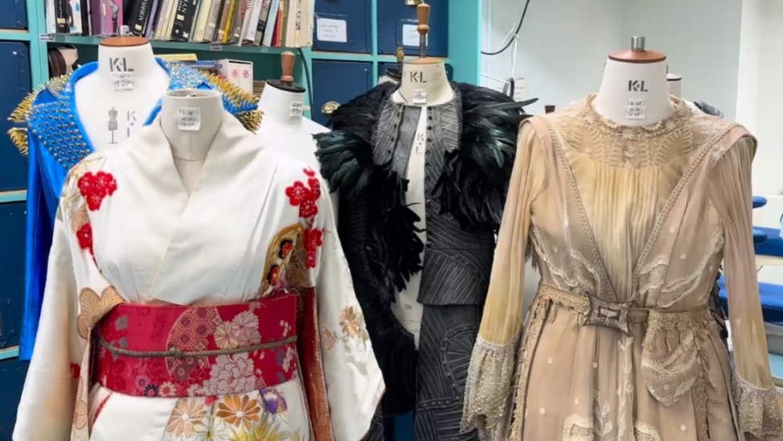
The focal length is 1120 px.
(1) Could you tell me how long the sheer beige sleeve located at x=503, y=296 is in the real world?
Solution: 0.59 m
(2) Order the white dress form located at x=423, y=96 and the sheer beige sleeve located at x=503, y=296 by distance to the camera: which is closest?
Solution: The sheer beige sleeve
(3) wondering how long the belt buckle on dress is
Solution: 0.07 m
